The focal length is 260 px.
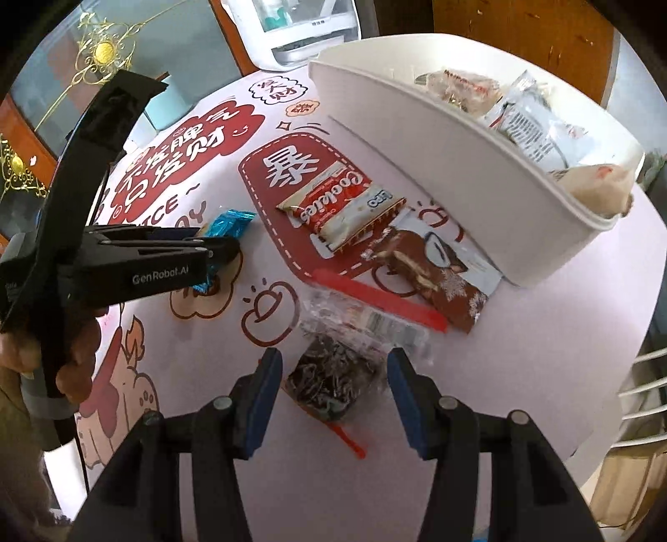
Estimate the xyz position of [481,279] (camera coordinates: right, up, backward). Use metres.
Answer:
(0.095, 0.005, -0.145)

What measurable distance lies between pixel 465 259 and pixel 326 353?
4.21 inches

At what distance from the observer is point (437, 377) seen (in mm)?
129

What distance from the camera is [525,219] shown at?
3.74 inches

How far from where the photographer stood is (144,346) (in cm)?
17.6

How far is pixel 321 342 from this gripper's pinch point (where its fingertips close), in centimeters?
1.1

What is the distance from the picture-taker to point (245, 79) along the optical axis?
0.46 metres

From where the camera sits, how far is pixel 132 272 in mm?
82

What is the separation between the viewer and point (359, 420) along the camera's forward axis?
0.13 m

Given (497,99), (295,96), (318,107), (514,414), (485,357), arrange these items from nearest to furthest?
(514,414) → (485,357) → (497,99) → (318,107) → (295,96)

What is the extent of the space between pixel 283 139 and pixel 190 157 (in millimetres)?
161

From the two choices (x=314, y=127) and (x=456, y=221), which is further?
(x=314, y=127)

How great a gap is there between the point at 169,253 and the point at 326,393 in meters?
0.10

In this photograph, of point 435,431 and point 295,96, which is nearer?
point 435,431

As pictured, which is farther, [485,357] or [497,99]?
[497,99]

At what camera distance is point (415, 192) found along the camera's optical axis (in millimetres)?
186

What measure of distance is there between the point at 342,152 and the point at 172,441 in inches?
9.93

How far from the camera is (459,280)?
143 mm

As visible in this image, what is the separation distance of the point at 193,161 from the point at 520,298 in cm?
40.2

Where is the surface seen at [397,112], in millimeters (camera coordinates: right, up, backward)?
(43, 119, -140)

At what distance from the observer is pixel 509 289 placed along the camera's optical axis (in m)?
0.14

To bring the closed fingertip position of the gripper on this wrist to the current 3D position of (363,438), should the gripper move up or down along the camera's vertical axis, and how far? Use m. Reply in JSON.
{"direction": "down", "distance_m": 0.047}

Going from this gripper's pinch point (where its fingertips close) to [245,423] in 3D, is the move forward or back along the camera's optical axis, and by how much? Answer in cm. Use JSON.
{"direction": "back", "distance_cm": 6.0}

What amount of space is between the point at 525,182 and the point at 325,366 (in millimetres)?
130

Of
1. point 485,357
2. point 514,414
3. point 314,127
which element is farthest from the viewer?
point 314,127

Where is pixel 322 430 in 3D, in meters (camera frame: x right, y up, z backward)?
(-0.007, -0.081, -0.128)

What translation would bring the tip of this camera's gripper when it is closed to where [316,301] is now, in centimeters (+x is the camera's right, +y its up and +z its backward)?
(-1.2, 2.8, -2.5)
